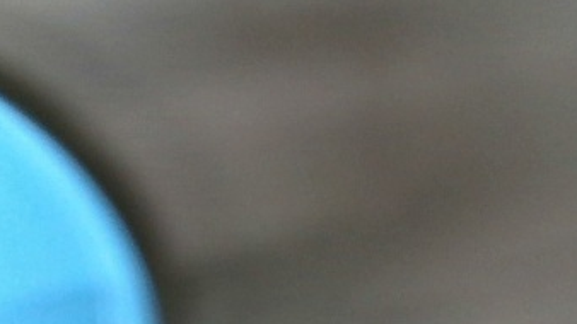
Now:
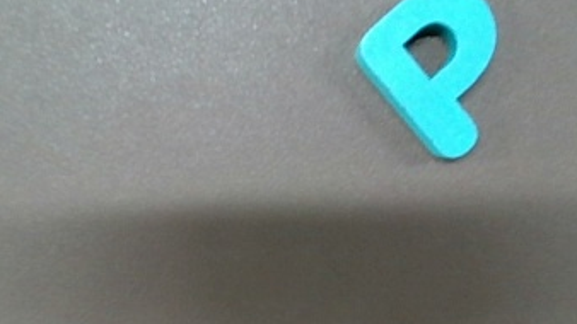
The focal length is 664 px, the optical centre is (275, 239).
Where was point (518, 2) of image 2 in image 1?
out of view
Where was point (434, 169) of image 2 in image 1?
out of view
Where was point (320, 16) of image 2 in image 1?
out of view
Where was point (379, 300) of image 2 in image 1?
out of view
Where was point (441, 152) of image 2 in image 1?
out of view
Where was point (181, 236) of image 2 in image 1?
out of view
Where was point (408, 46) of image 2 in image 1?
out of view
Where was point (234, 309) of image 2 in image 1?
out of view
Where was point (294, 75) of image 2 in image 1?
out of view
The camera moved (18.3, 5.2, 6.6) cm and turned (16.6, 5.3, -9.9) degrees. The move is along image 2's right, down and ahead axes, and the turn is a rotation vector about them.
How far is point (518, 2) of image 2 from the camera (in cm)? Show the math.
Same point in image 1: out of view, so can't triangulate
Estimated depth ≈ 13.5 cm
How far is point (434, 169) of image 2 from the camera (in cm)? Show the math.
Same point in image 1: out of view, so can't triangulate
Estimated depth ≈ 14.0 cm
